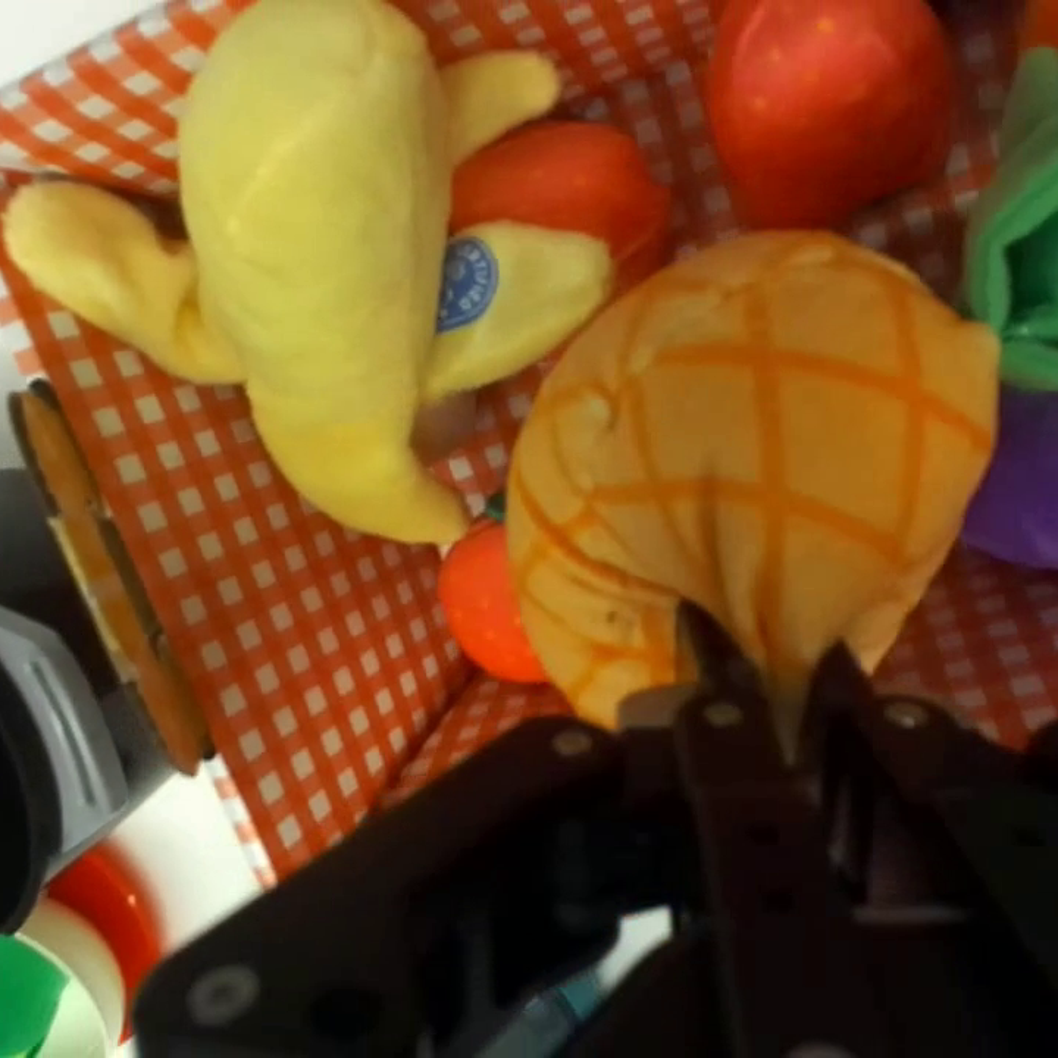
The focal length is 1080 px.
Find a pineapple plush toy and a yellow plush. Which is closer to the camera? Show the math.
Pineapple plush toy: at (761, 443), depth ≈ 14.9 cm
Yellow plush: at (291, 306), depth ≈ 19.3 cm
Compare the depths: 14.9 < 19.3
Closer to the camera: pineapple plush toy
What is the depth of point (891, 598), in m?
0.152
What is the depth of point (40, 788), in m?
0.254
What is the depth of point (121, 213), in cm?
22.0
